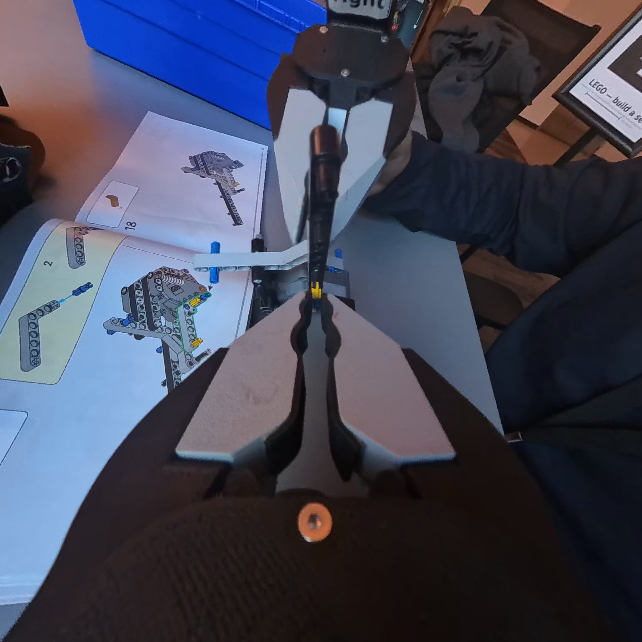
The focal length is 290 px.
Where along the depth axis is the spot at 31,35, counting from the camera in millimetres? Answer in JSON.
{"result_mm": 307}
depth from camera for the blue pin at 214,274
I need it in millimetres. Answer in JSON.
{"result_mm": 161}
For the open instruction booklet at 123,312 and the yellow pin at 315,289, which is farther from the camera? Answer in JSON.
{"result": "open instruction booklet"}
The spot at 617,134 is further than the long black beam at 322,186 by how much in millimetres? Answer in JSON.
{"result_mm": 600}
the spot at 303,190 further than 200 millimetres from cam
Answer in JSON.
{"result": false}
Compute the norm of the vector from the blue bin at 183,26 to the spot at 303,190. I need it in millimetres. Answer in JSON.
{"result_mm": 308}
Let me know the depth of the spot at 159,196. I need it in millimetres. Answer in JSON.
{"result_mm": 240}
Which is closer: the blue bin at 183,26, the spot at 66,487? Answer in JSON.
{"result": "spot at 66,487"}
